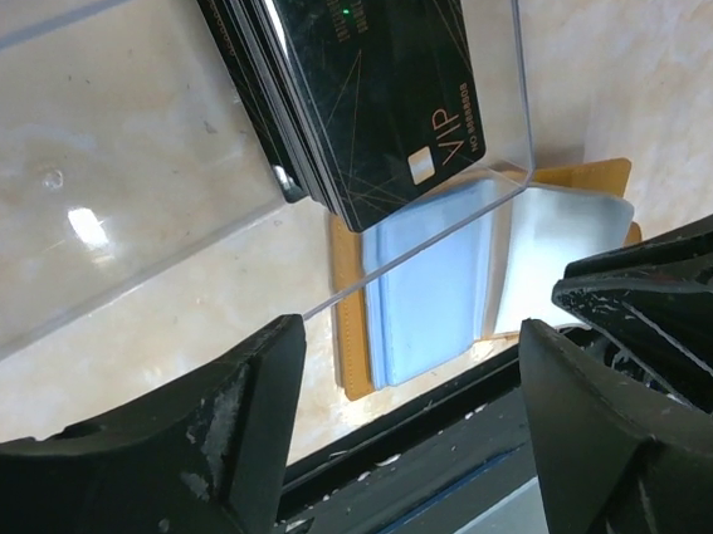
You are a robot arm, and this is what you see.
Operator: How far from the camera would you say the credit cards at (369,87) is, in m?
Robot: 0.155 m
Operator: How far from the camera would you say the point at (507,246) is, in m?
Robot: 0.273 m
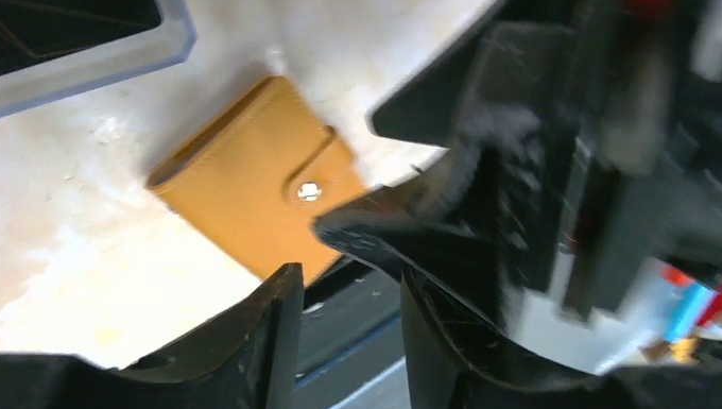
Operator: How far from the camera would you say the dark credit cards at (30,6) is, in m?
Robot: 0.123 m
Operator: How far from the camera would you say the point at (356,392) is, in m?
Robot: 0.374 m
